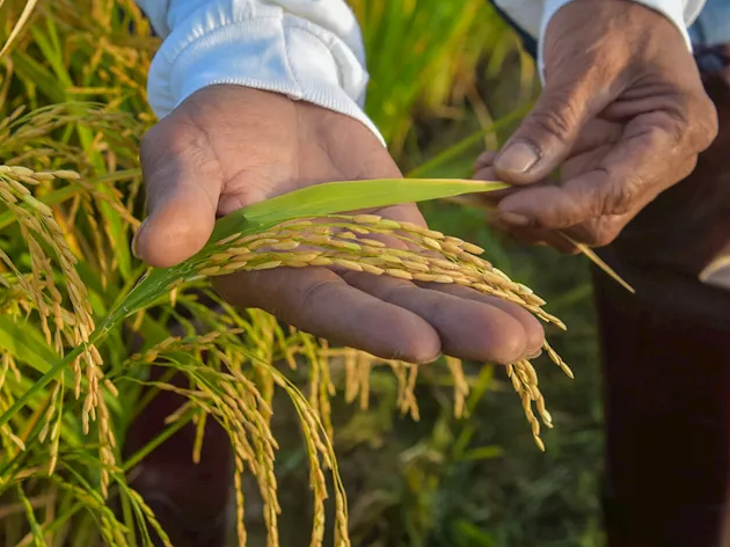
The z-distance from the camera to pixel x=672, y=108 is 0.68 m.
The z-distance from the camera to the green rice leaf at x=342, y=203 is 0.50 m.
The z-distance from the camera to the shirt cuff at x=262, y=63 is 0.61 m.
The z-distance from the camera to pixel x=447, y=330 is 0.50 m.
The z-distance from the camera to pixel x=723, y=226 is 0.78 m.
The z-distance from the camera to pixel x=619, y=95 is 0.69 m.
